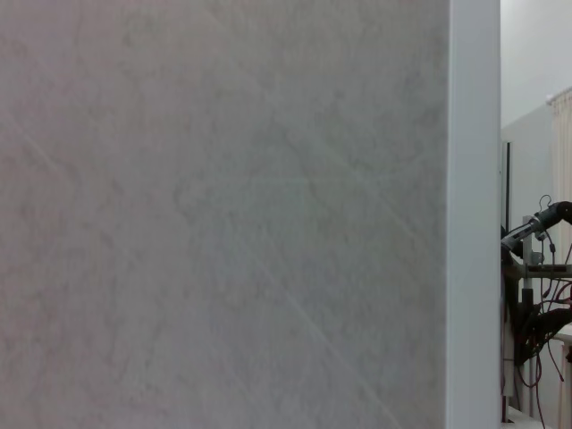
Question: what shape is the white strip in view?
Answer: long, straight vertical band

Question: For this image, determine the depth of the spot at (376, 262). Give it in cm. No need to be exact.
Answer: 65

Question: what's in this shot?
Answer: A mottled grey panel with a white edge strip fills most of the view, with a dark arm-like device, loose cables and a pale curtain visible past it on the right.

Question: For the grey wall at pixel (223, 214) and the spot at (538, 270), whose distance to the camera is larger?
Answer: spot at (538, 270)

Question: Checking: how far is the spot at (241, 314) from my camera right now? Give it in cm. No need to be exact.
Answer: 63

Question: Depth estimate for the spot at (411, 318), please. Give it in cm. No need to be exact.
Answer: 64

